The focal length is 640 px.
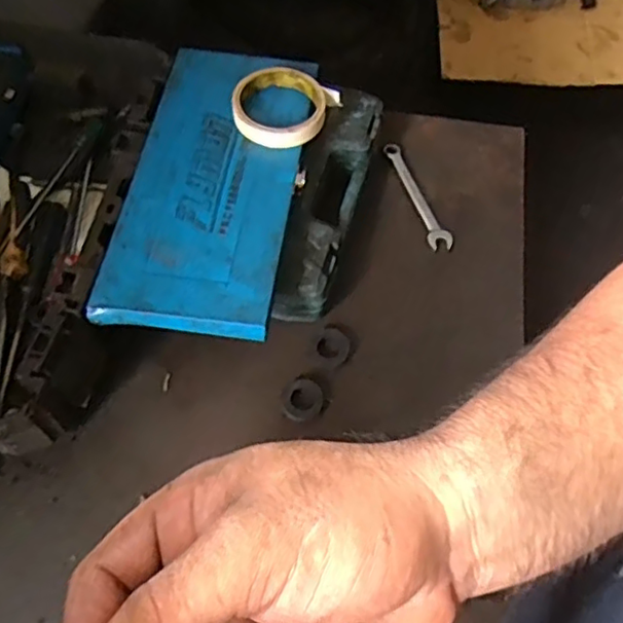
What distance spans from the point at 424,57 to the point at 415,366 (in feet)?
5.455

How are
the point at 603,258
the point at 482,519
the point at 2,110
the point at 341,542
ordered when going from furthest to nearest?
the point at 603,258
the point at 2,110
the point at 482,519
the point at 341,542

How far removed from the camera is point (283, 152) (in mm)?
613

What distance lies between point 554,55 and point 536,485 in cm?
157.6

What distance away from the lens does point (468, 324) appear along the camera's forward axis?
0.617 m

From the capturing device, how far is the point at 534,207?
5.696 feet

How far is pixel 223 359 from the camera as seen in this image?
23.50 inches

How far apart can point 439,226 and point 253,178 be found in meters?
0.207

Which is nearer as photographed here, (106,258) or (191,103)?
(106,258)

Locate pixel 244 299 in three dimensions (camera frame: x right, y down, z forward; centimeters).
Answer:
(-5.6, -1.0, 53.4)

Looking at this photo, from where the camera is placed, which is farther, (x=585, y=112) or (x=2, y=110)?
(x=585, y=112)

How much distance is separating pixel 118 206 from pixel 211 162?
0.305ft

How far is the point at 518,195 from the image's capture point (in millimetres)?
681

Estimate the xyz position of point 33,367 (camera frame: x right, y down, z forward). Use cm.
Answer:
(-21.6, 4.3, 50.9)

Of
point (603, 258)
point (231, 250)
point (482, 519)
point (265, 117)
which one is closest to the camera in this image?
point (482, 519)

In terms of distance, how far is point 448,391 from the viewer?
0.594 meters

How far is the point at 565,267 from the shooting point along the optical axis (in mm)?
1700

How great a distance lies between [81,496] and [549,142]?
5.305ft

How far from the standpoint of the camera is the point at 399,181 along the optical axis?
70.3 cm

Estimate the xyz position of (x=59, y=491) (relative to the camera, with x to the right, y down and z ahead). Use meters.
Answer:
(-0.209, 0.149, 0.546)

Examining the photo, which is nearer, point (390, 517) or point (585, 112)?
point (390, 517)

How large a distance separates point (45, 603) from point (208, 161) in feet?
1.277

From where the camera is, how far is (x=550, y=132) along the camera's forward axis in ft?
5.766
